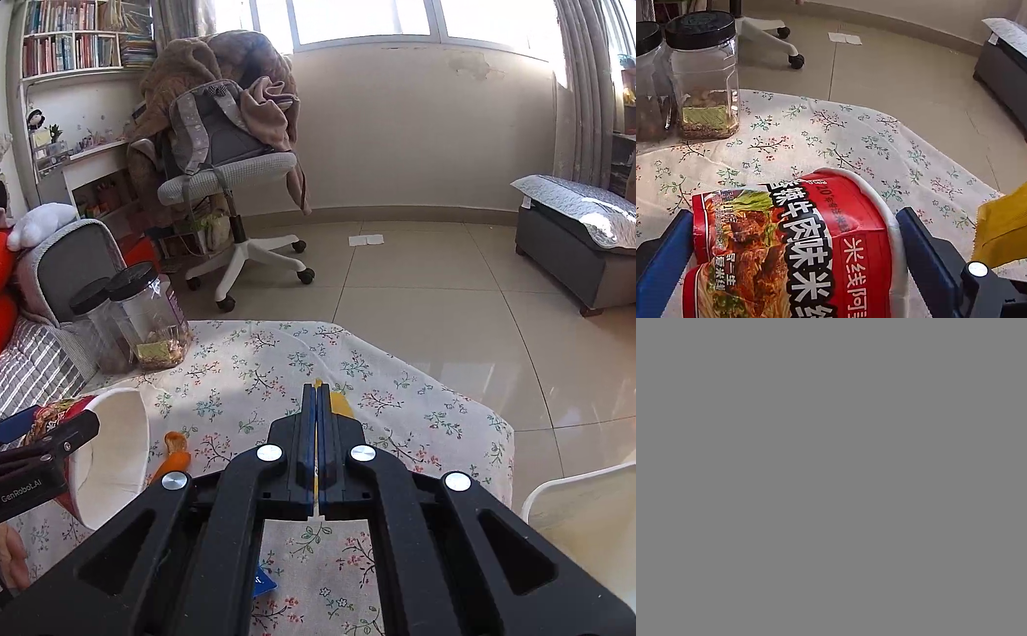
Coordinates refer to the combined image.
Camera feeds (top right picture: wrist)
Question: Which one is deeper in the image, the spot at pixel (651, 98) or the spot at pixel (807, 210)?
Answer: The spot at pixel (651, 98)

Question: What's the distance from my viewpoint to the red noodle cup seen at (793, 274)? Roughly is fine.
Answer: 9 cm

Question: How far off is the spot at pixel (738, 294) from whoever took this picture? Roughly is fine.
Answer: 9 cm

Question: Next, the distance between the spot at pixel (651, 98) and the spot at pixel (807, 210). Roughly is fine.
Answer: 31 cm

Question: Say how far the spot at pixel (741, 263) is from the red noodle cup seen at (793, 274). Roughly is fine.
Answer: 2 cm

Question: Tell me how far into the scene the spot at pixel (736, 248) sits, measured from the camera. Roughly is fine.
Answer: 10 cm

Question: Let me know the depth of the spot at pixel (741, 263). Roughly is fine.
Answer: 9 cm

